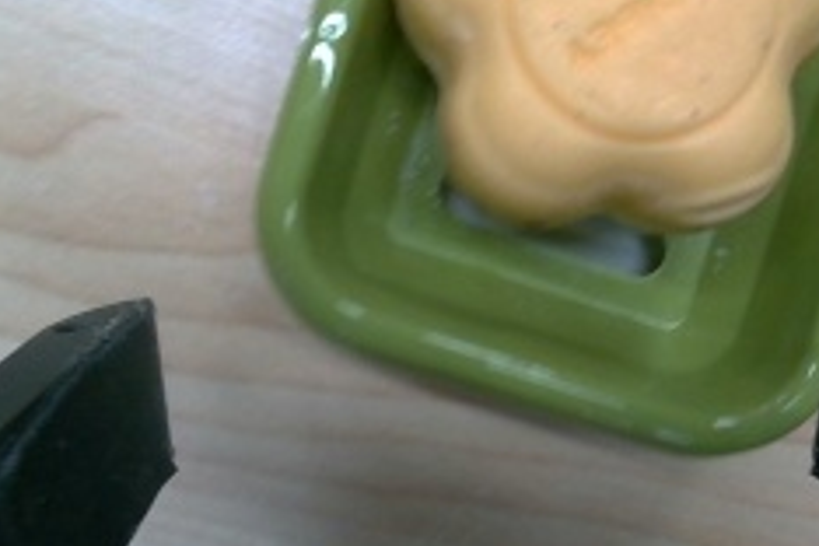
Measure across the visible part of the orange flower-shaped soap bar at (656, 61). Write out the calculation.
Actual span ~ 5.3 cm
Opposite edges: (428, 61), (799, 61)
Apparent span = 799 - 428 = 371 px
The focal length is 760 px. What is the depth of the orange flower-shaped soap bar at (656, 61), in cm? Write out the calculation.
Distance = focal length * actual span / apparent span = 760 * 5.3 / 371 = 10.9 cm
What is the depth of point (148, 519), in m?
0.151
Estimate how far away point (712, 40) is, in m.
0.102
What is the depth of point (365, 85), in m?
0.127
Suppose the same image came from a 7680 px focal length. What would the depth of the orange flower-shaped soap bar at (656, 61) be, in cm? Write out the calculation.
Distance = focal length * actual span / apparent span = 7680 * 5.3 / 371 = 109.7 cm
